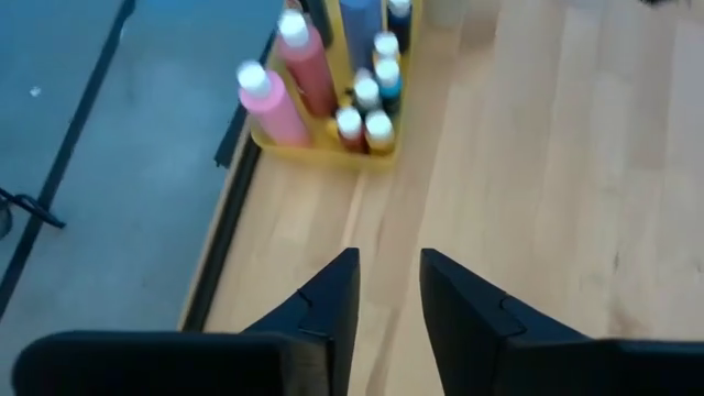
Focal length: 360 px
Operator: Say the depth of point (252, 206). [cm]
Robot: The camera is 49.2 cm from point (252, 206).
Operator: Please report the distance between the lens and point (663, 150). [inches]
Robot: Close to 17.7 in.
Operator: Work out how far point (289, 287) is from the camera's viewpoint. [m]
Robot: Looks like 0.460 m.
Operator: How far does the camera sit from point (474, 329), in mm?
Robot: Roughly 68 mm.
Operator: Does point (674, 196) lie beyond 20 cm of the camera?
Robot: yes
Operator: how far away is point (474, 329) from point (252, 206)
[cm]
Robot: roughly 45.6 cm
